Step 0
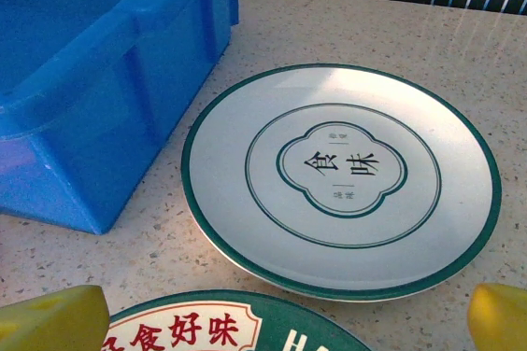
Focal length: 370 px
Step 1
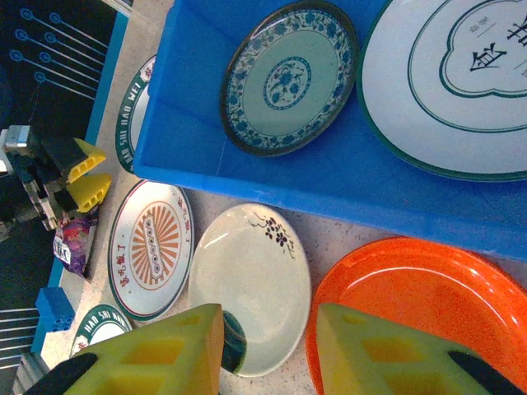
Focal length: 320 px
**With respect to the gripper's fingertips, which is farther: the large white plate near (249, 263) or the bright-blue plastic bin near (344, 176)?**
the large white plate

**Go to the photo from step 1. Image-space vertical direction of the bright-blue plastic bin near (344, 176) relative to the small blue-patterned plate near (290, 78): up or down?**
down

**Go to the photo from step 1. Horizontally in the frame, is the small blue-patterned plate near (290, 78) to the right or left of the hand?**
right

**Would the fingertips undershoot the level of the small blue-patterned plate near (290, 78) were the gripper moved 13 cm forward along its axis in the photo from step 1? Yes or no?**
yes

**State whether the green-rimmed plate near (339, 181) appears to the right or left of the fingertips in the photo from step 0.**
right

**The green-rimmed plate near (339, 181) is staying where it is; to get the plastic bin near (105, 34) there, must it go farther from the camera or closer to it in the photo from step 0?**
farther

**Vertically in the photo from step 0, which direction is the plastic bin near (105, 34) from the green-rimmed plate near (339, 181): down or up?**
up

